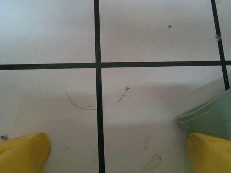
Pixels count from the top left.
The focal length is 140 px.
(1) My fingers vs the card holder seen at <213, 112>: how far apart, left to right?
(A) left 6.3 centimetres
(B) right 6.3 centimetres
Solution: B
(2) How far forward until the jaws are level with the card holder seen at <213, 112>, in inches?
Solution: 0.3 inches
